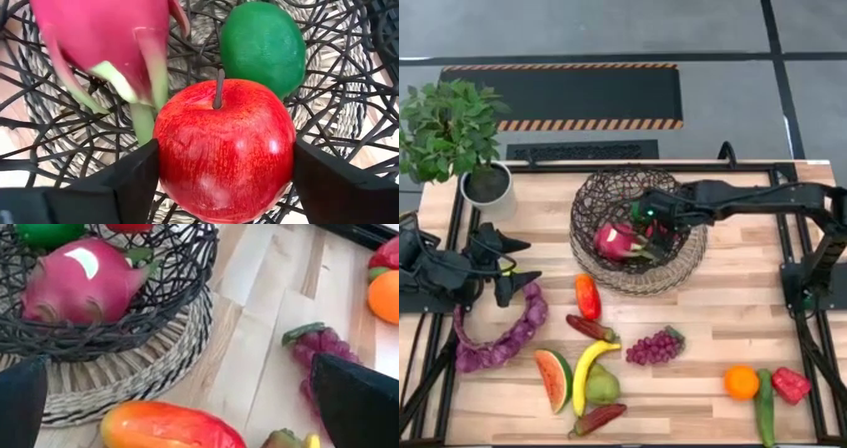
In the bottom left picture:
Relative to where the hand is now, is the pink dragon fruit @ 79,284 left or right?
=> left
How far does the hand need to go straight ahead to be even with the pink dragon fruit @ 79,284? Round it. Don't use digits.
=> eight inches
